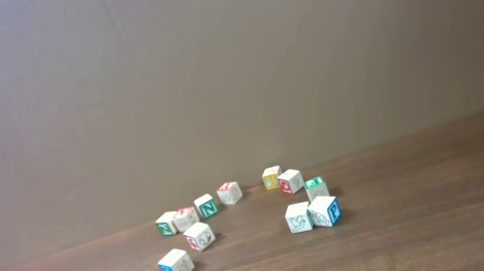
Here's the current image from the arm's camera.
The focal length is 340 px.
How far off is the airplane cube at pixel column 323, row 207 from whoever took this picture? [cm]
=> ~43.7 cm
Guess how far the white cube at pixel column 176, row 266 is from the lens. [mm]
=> ~444 mm
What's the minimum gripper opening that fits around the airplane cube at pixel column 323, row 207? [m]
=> ~0.043 m
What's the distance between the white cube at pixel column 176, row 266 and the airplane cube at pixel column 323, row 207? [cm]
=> ~21.0 cm
